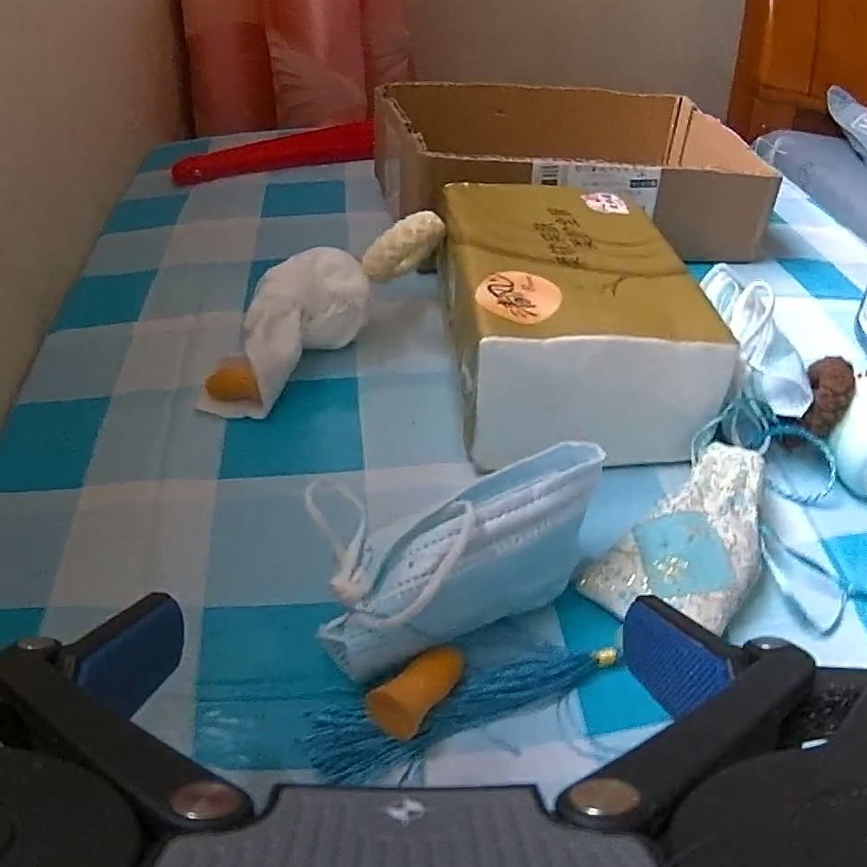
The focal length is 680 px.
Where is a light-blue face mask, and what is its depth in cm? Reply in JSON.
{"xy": [490, 553], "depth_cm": 17.6}
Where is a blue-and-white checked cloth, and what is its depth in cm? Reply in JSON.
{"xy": [116, 491], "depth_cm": 24.3}
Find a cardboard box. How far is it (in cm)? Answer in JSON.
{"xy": [708, 192], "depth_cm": 33.9}
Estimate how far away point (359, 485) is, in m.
0.247
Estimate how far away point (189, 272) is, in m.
0.360
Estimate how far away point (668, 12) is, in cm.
103.2
